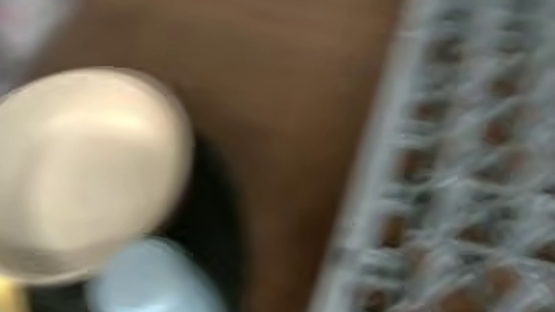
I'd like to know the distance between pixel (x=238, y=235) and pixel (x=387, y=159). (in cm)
13.9 cm
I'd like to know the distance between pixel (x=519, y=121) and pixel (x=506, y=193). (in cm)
7.6 cm
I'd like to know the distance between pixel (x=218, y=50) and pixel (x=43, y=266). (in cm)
27.6 cm
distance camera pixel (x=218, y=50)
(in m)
0.560 m
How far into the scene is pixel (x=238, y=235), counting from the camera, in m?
0.433 m
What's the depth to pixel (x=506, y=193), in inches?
16.7 in
